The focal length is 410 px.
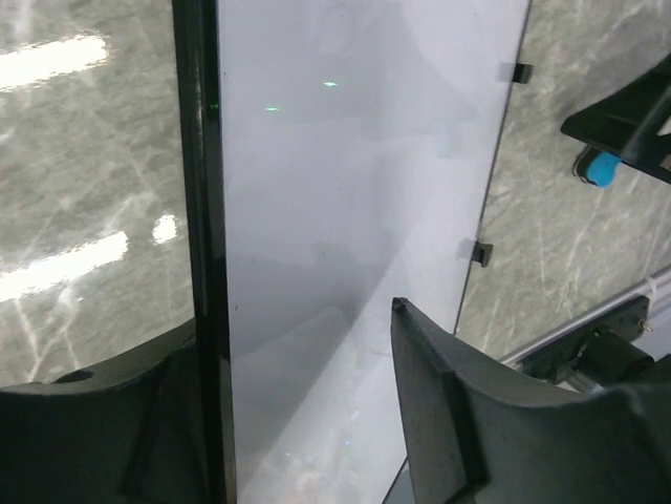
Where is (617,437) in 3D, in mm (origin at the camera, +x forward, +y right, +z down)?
(34, 23, 15)

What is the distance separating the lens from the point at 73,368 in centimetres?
28.8

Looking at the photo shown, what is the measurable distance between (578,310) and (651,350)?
0.221 m

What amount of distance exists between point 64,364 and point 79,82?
0.189m

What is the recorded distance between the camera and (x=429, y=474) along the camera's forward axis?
0.084 metres

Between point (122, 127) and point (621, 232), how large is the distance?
0.507 m

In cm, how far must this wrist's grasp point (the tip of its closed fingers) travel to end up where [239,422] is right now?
5.0

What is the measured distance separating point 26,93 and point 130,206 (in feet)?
0.257

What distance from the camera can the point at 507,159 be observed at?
36.0 cm

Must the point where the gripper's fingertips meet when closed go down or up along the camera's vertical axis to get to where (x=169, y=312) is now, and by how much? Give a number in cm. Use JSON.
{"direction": "down", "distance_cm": 2.4}

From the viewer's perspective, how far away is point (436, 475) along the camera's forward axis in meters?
0.079

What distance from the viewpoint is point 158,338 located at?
98 mm

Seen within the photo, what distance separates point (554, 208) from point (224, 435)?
1.305ft

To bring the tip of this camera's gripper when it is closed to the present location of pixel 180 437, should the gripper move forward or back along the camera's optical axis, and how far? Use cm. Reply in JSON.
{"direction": "back", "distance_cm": 6.2}

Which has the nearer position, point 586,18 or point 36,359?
point 36,359

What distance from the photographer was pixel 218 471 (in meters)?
0.112

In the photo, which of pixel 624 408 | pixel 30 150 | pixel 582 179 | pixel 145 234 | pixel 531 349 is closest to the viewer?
pixel 624 408

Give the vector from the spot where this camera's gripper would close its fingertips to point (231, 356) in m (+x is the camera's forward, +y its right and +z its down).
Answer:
(-0.044, -0.021, 0.008)

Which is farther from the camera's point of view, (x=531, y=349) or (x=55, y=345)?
(x=531, y=349)

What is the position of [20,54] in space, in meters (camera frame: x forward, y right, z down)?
(0.212, -0.163, -0.104)

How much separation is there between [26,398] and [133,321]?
0.273 m

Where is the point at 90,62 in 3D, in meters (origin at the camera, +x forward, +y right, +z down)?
(0.224, -0.134, -0.106)

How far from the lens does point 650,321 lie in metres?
0.567

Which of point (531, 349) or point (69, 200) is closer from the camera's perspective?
point (69, 200)

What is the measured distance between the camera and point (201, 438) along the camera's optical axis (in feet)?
0.332

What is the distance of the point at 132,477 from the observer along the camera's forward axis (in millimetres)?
69

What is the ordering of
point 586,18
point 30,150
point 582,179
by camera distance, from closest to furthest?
1. point 30,150
2. point 586,18
3. point 582,179
